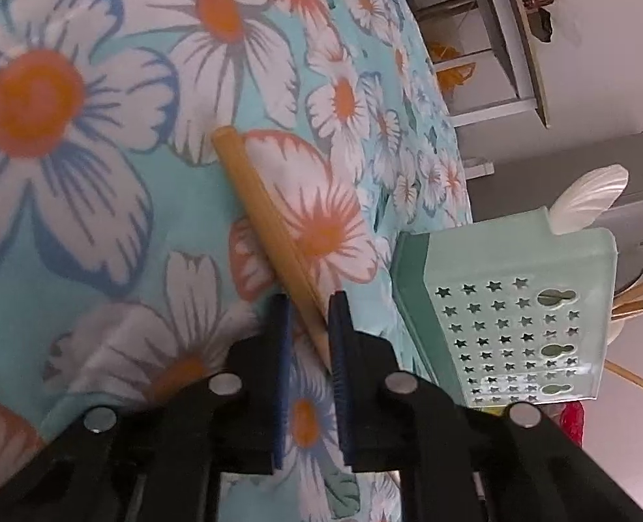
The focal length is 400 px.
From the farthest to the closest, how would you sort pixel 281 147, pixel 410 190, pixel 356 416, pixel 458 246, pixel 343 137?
1. pixel 410 190
2. pixel 458 246
3. pixel 343 137
4. pixel 281 147
5. pixel 356 416

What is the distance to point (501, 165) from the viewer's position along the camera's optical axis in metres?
2.157

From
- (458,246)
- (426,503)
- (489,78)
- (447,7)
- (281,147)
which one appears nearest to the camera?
(426,503)

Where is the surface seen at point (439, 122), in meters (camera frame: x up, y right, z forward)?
(0.135, 0.120, 0.373)

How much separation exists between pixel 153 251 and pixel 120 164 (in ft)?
0.060

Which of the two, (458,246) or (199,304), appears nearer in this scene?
(199,304)

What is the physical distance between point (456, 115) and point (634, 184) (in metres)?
1.466

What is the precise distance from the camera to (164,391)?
73mm

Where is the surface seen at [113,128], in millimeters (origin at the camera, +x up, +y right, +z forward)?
(24, -39, 65)

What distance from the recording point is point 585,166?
1.839m

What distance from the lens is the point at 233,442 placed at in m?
0.070

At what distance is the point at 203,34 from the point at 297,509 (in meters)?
0.136

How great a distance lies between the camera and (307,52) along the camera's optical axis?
0.122 m

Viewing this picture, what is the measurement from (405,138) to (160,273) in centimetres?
22.6

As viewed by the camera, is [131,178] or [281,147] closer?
[131,178]

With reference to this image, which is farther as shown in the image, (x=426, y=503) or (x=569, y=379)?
(x=569, y=379)

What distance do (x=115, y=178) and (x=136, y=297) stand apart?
0.022 m

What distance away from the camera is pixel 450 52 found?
161.5 cm

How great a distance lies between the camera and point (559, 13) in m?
1.425

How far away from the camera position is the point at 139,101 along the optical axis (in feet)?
0.237

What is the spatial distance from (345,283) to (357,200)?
30mm

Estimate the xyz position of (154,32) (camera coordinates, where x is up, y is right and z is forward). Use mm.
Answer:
(48, -36, 70)

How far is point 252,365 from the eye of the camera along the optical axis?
8.7cm
